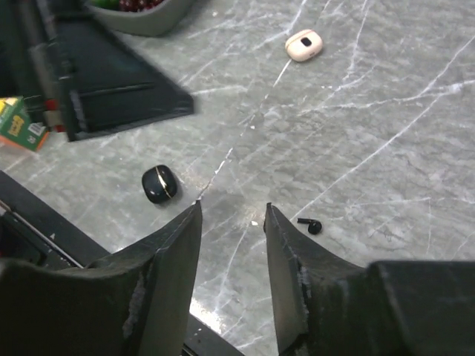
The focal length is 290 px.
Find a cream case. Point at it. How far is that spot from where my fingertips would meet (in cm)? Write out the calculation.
Where the fingertips would meet: pixel (232, 212), depth ≈ 14.9 cm
Cream case: pixel (304, 44), depth ≈ 44.1 cm
Ahead = object depth - fingertip depth = 44.1 - 14.9 = 29.2 cm
Right of the fingertips ≈ 9.9 cm
Down from the fingertips ≈ -21.8 cm
Straight-line distance = sqrt(ahead^2 + right^2 + down^2) = sqrt(29.2^2 + 9.9^2 + (-21.8)^2) = 37.8 cm
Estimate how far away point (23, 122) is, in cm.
45.6
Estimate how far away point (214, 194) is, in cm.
40.1
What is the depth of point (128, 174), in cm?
43.8
